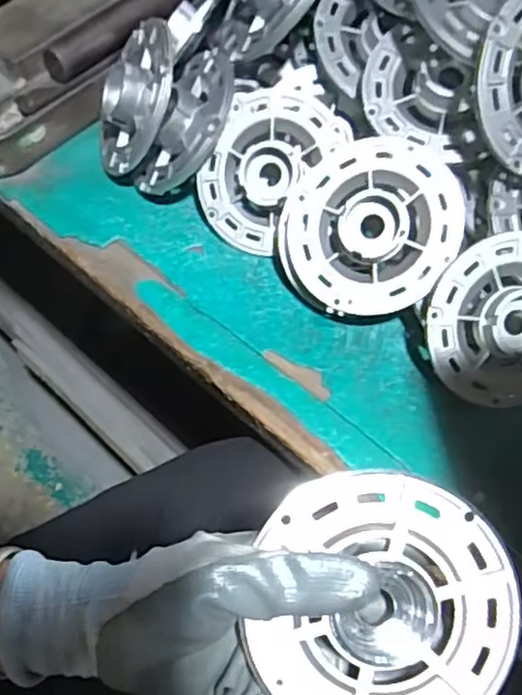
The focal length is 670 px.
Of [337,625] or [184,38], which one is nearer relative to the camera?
[337,625]

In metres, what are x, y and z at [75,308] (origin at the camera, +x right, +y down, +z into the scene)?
(-0.419, -0.079, 1.514)

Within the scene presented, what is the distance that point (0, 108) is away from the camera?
56.2 cm

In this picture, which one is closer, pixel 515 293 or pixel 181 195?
pixel 515 293

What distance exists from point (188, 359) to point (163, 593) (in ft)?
0.878

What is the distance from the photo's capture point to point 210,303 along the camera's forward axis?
51.2 centimetres

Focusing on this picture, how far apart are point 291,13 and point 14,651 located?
17.31 inches

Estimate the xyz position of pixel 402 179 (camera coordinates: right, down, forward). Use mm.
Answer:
(90, -105, 476)

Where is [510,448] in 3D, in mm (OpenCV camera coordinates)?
(162, 70, 455)

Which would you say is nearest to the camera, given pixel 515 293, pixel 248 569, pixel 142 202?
pixel 248 569

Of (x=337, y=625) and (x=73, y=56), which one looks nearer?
(x=337, y=625)

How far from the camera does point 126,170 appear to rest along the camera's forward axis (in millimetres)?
550

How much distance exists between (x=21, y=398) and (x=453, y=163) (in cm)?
97.3

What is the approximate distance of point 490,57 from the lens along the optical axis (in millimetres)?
438

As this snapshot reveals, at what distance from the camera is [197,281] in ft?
1.723

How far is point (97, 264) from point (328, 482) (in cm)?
32.6

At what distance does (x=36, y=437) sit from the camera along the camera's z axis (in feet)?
3.916

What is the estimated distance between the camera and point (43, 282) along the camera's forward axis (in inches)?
59.39

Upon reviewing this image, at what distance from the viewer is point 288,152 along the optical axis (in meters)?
0.517

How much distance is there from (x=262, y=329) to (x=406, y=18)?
226 millimetres

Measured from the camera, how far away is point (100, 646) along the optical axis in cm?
25.2

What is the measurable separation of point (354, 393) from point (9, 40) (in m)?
0.388

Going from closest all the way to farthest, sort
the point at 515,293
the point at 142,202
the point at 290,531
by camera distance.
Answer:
the point at 290,531, the point at 515,293, the point at 142,202
